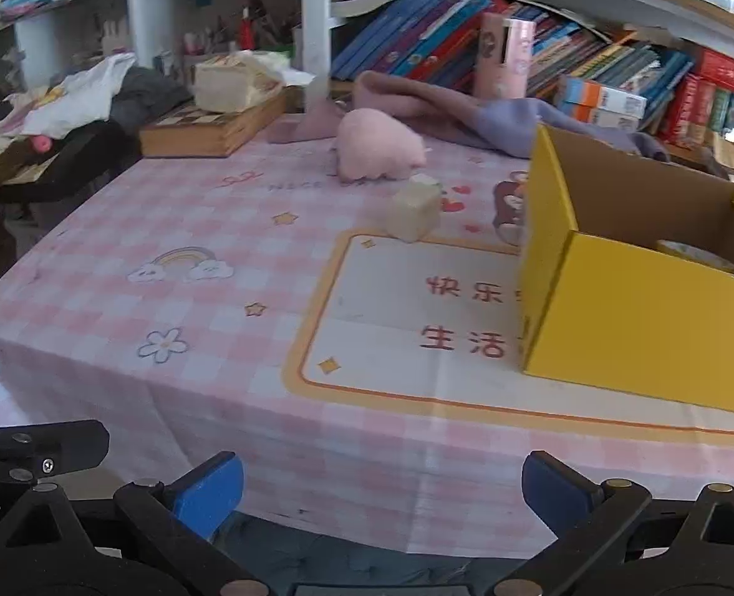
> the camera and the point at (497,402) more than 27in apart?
No.
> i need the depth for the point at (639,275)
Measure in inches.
9.4in or so.
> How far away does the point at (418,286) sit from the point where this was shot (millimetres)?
Maybe 386mm.
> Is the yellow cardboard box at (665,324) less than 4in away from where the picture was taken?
No.
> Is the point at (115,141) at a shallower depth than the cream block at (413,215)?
No.
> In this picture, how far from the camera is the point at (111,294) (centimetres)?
About 37.2cm.
